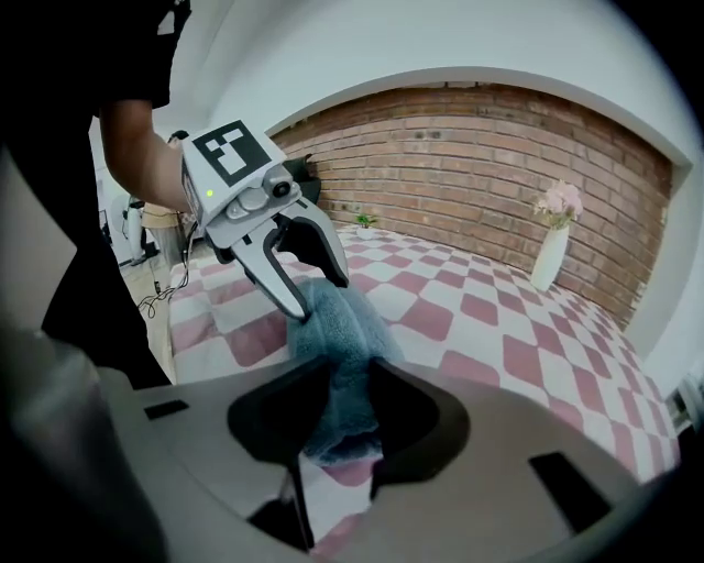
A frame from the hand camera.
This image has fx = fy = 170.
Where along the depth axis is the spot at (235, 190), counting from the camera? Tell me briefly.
Measured from the camera, the spot at (235, 190) is 10.5 cm away.
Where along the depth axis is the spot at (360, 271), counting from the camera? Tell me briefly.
Measured from the camera, the spot at (360, 271) is 35.9 cm away.
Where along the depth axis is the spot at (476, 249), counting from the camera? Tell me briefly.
Measured from the camera, the spot at (476, 249) is 56.3 cm away.
